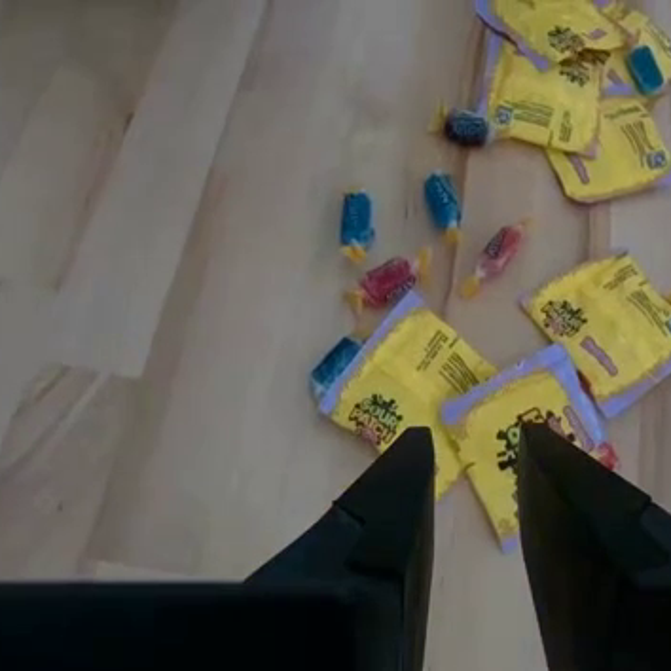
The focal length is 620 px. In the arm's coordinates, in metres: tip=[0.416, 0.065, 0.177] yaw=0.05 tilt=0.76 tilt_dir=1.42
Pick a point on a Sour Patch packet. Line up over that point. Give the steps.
Sour Patch packet: at (533, 395)
Going straight down, the gripper lands at: (347, 536)
Gap right in the picture ≈ 0.088 m
Gap up in the picture ≈ 0.068 m
Picture right, in the arm's axes = (cos(yaw), sin(yaw)) = (cos(0.05), sin(0.05)) = (0.999, 0.050)
Picture up, in the arm's axes = (-sin(yaw), cos(yaw)) = (-0.050, 0.999)
Move = gap right × picture right + gap up × picture up = 0.088 × (0.999, 0.050) + 0.068 × (-0.050, 0.999) = (0.085, 0.072) m
Goal = tip + move = (0.416, 0.065) + (0.085, 0.072) = (0.501, 0.137) m
Distance to move = √(0.085² + 0.072²) = 0.111 m
Lined up before the move (within 0.02 m)? 0.111 ≥ 0.02, so no
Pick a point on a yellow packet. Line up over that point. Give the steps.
Yellow packet: at (416, 368)
Going straight down, the gripper lands at: (347, 536)
Gap right in the picture ≈ 0.029 m
Gap up in the picture ≈ 0.079 m
Picture right, in the arm's axes = (cos(yaw), sin(yaw)) = (cos(0.05), sin(0.05)) = (0.999, 0.050)
Picture up, in the arm's axes = (-sin(yaw), cos(yaw)) = (-0.050, 0.999)
Move = gap right × picture right + gap up × picture up = 0.029 × (0.999, 0.050) + 0.079 × (-0.050, 0.999) = (0.025, 0.080) m
Goal = tip + move = (0.416, 0.065) + (0.025, 0.080) = (0.441, 0.145) m
Distance to move = √(0.025² + 0.080²) = 0.084 m
Lined up before the move (within 0.02 m)? 0.084 ≥ 0.02, so no
